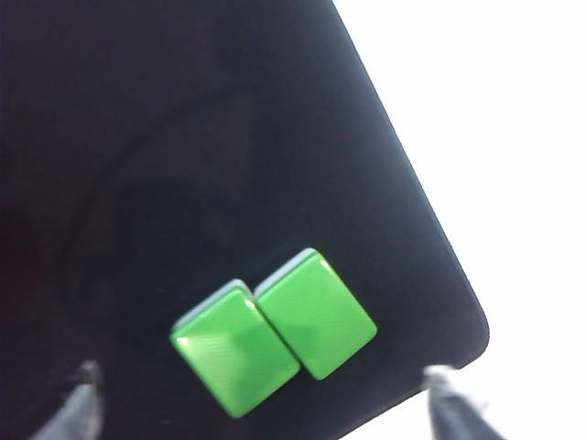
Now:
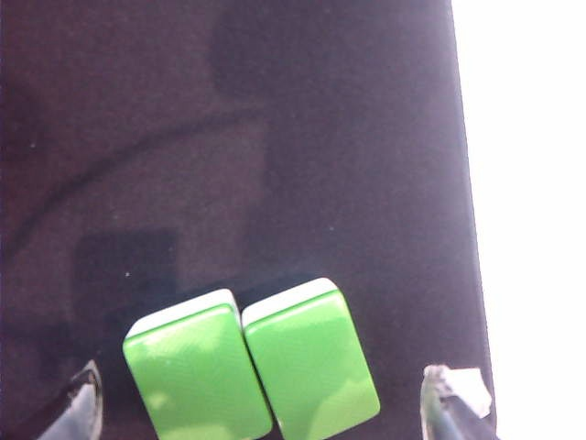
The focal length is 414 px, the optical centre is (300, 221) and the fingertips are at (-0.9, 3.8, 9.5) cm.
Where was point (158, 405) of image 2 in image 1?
[208, 374]
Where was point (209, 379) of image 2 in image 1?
[240, 344]
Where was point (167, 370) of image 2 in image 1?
[208, 346]
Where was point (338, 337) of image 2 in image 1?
[328, 286]
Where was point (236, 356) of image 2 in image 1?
[255, 320]
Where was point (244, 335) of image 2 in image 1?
[258, 304]
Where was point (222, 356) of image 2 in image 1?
[245, 324]
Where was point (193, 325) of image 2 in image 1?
[219, 308]
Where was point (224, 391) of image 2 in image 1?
[254, 349]
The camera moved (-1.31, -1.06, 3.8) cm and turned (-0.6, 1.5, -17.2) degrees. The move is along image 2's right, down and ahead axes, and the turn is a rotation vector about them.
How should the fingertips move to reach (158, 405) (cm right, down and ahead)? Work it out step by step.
Match in image 1: (208, 374)
Lens distortion: small
With the camera's turn undone = (208, 374) rotated by (0.6, -1.5, 17.2) degrees = (156, 335)
Disparity in y = 335 − 405 = -70 px
Pixels from centre = 335 − 221 = 114 px
Depth = (focal length × move down − pixels from centre × move ahead) ÷ disparity = (414 × (-1.06) − 114 × 3.8) ÷ (-70) = (-438.84 − 433.2) ÷ (-70) = -872.04 ÷ (-70) = 12.5 cm
Right of the camera = (x − centre x) × depth ÷ focal length = (158 − 300) × 12.5 ÷ 414 = -4.3 cm
Down from the camera = (y − centre y) × depth ÷ focal length = (405 − 221) × 12.5 ÷ 414 = 5.6 cm
Offset = (right, down, depth) − fingertips = (-4.3, 5.6, 12.5) − (-0.9, 3.8, 9.5) = (-3.4, 1.8, 3.0) cm
Between the fingers? no
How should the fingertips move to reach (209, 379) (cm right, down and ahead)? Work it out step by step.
Match in image 1: (240, 344)
Lens distortion: small
With the camera's turn undone = (240, 344) rotated by (0.6, -1.5, 17.2) degrees = (196, 315)
Disparity in y = 315 − 379 = -64 px
Pixels from centre = 315 − 221 = 94 px
Depth = (focal length × move down − pixels from centre × move ahead) ÷ disparity = (414 × (-1.06) − 94 × 3.8) ÷ (-64) = (-438.84 − 357.2) ÷ (-64) = -796.04 ÷ (-64) = 12.4 cm
Right of the camera = (x − centre x) × depth ÷ focal length = (209 − 300) × 12.4 ÷ 414 = -2.7 cm
Down from the camera = (y − centre y) × depth ÷ focal length = (379 − 221) × 12.4 ÷ 414 = 4.7 cm
Offset = (right, down, depth) − fingertips = (-2.7, 4.7, 12.4) − (-0.9, 3.8, 9.5) = (-1.8, 0.9, 2.9) cm
Between the fingers? no
